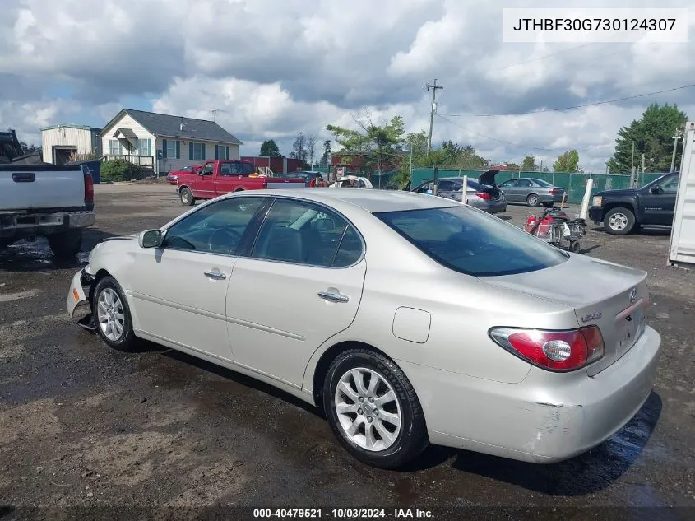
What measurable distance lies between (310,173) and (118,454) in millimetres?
27035

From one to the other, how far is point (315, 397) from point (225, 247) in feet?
4.29

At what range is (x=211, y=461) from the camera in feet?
11.0

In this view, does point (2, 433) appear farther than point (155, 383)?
No

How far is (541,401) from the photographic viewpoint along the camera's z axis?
267cm

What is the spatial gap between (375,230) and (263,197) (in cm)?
109

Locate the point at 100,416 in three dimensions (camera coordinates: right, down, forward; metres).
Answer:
(-1.66, 1.04, 3.90)

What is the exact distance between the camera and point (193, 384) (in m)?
4.45

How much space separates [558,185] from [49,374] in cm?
3528

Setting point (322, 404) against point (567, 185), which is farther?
point (567, 185)

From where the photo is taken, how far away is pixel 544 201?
2723 centimetres

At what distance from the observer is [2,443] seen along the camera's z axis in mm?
3525

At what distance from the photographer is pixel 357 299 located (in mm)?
3232

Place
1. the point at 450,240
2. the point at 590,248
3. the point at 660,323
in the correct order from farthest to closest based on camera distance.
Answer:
1. the point at 590,248
2. the point at 660,323
3. the point at 450,240

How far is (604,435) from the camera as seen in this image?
2.85 m

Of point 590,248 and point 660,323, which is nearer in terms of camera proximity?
point 660,323

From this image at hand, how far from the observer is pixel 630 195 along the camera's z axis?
48.2 ft

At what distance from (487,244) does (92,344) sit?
3.73 metres

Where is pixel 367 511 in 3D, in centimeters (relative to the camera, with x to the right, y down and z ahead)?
(10, 126, 290)

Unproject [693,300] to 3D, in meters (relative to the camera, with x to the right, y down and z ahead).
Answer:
(4.56, 0.52, 7.64)

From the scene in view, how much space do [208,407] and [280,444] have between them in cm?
75

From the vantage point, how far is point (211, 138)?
52.1 metres

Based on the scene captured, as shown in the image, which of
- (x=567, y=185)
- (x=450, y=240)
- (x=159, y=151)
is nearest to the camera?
(x=450, y=240)
